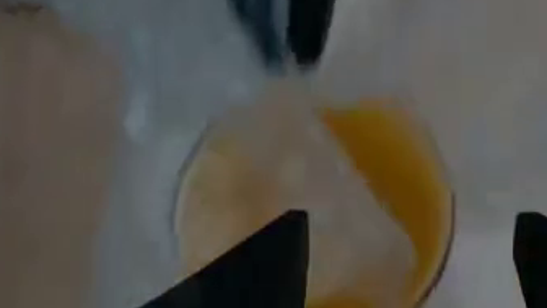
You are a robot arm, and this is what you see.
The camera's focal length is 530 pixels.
the depth at pixel 295,305?
Answer:
Roughly 9.5 cm
How much distance separates the camera from pixel 472,140?
Answer:
Roughly 26.7 cm
What's the camera's distance to pixel 487,215?
Answer:
Roughly 25.4 cm
How far from the camera would you say pixel 166,28 is?
Answer:
Roughly 31.4 cm
I'd like the distance from the camera to pixel 477,10.
Answer:
Roughly 29.0 cm
